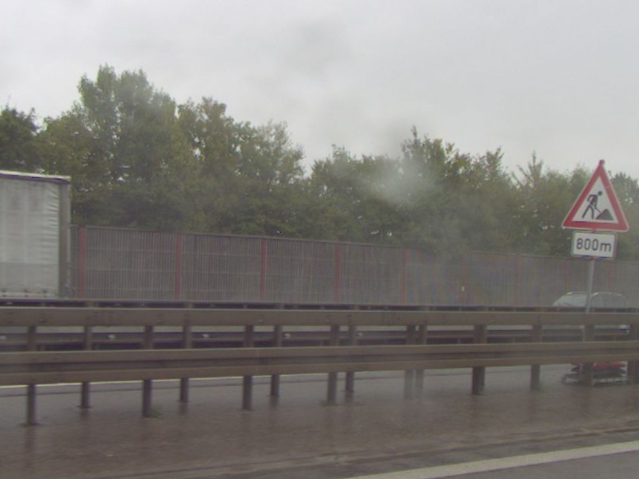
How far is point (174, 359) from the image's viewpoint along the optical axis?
859cm

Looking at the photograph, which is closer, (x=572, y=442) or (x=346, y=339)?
(x=572, y=442)

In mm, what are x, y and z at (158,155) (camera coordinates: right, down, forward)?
(-6575, -3313, 32723)

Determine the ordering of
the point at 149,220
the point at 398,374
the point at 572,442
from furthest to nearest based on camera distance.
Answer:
the point at 149,220, the point at 398,374, the point at 572,442

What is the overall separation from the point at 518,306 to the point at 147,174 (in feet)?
73.0

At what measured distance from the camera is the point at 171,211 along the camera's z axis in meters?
31.5

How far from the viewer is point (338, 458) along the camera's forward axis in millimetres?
7426

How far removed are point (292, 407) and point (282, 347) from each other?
0.69 m

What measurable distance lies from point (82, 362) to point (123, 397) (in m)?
1.44

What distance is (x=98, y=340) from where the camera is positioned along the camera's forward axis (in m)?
9.31

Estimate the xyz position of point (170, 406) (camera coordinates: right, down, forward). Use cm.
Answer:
(-169, 183, 902)

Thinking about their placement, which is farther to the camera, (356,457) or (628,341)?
(628,341)

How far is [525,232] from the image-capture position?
14.3m

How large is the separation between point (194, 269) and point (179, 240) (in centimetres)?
128

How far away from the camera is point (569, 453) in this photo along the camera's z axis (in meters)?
7.97

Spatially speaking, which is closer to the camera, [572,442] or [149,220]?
[572,442]

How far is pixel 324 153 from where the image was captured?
42.0 m

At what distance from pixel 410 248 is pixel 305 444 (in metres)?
31.7

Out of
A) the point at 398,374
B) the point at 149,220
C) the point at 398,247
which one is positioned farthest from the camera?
the point at 398,247

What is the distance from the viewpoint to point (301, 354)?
9.67 m

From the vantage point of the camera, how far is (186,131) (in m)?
36.4

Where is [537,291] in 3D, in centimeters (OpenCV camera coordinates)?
(357, 86, 1419)

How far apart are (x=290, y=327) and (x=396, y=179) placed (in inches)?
1140
